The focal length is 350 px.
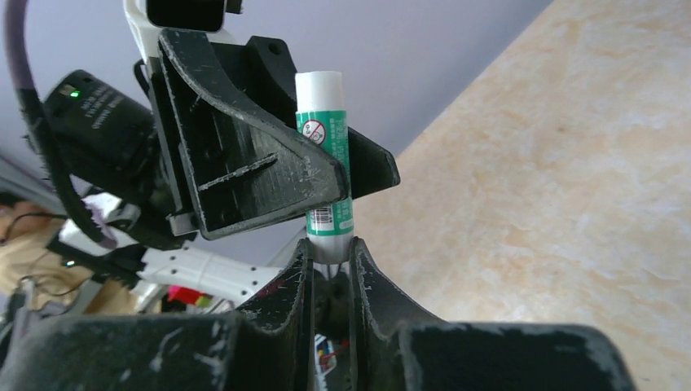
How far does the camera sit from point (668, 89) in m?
0.418

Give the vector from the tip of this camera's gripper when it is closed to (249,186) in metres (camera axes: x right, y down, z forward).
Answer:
(-0.038, -0.025, 0.005)

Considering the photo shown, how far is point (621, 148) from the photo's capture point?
42.0cm

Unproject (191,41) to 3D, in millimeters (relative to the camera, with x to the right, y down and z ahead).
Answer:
(-72, -73, 164)

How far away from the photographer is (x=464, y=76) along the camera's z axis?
74.1cm

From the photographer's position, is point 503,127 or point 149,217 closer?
point 149,217

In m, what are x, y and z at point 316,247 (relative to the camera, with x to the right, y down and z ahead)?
(-0.011, 0.019, 0.133)

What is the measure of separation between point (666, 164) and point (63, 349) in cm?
51.2

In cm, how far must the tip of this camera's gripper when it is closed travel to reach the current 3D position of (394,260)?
45.7

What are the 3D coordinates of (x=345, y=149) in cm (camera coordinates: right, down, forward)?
(0.0, -1.8, 13.2)

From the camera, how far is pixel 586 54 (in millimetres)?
527

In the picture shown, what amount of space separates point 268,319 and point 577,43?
670mm

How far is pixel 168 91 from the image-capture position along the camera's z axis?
174 millimetres

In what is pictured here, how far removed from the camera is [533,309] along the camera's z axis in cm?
39.8

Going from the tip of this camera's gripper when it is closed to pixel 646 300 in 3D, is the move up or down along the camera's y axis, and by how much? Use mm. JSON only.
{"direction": "down", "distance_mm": 78}

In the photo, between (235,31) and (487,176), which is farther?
(235,31)

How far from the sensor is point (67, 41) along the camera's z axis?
54.9 cm

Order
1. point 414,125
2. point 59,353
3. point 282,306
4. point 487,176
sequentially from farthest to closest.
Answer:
point 414,125 → point 487,176 → point 282,306 → point 59,353

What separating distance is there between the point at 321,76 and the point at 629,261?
0.394m

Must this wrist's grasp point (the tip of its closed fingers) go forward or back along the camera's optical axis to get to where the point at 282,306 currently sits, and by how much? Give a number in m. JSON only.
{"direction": "back", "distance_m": 0.070}

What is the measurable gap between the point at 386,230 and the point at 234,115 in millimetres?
525

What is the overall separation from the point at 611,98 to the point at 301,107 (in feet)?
1.664

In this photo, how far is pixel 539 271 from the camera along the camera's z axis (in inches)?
16.33

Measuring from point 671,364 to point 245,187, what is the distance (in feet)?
1.256

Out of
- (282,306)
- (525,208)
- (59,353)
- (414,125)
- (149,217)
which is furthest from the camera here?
(414,125)

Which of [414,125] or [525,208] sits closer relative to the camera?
[525,208]

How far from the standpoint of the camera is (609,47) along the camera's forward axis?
1.653ft
